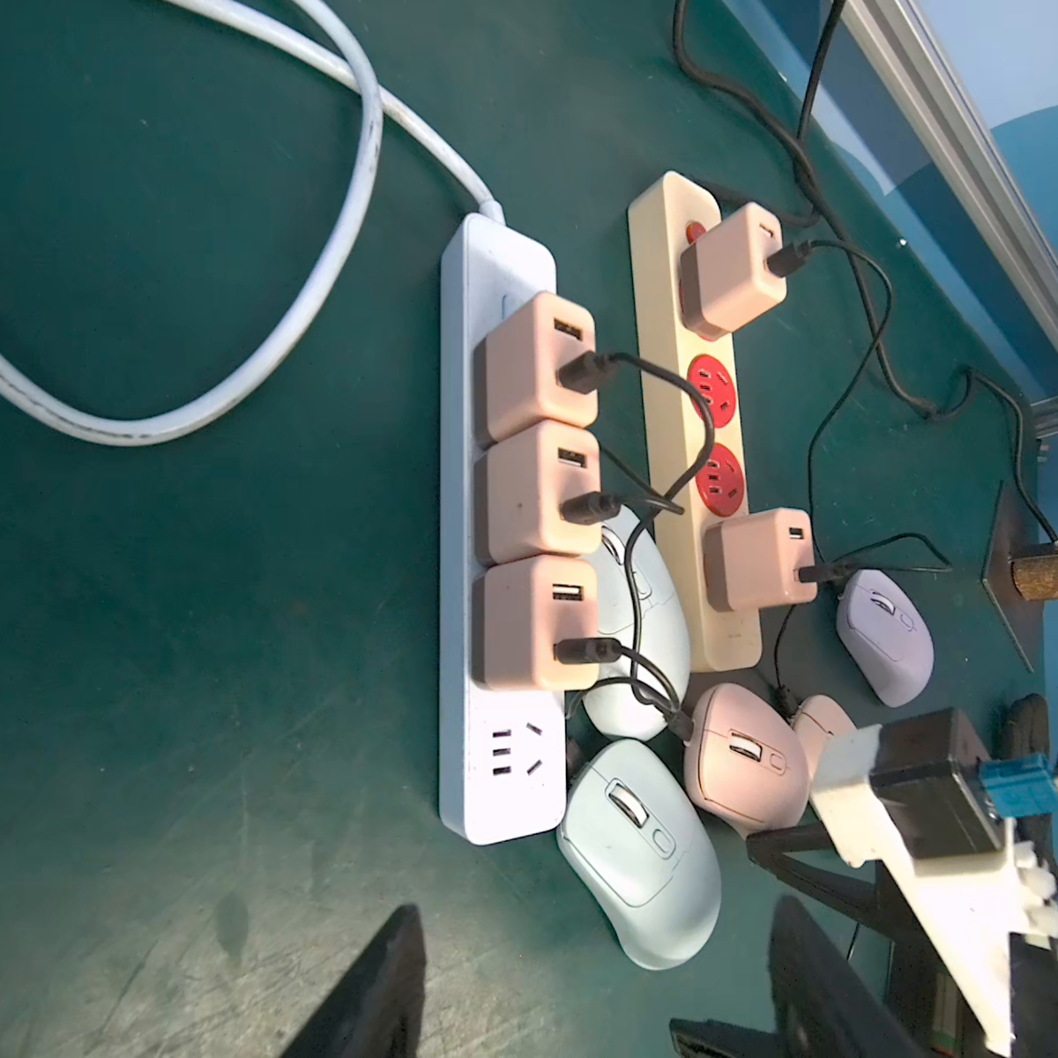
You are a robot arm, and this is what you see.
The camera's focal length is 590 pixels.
If you crop this photo from the top edge downward, is the pink chargers the last of the two to be cut away, compared with the blue mouse @ column 637, row 853?
A) no B) yes
A
Which side of the pink mouse @ column 747, row 761 would you tap to send it away from the middle of the picture, left or right?
A) right B) left
B
Suppose the image is rotated 180 degrees. Which of the blue mouse @ column 637, row 853 or the pink chargers would end up nearer the bottom edge?
A) the blue mouse B) the pink chargers
B
Assuming identical actual sizes, which would cover fewer pixels: the pink mouse @ column 747, row 761 or the pink chargers?
A) the pink chargers B) the pink mouse
B
If someone at the camera is told to take the rightmost of the two, which do they pick, the pink mouse @ column 747, row 761 or the pink chargers?
A) the pink chargers B) the pink mouse
B
Would a student be correct in claiming the camera is closer to the pink mouse @ column 747, row 761 than to the pink chargers?
A) no B) yes
A
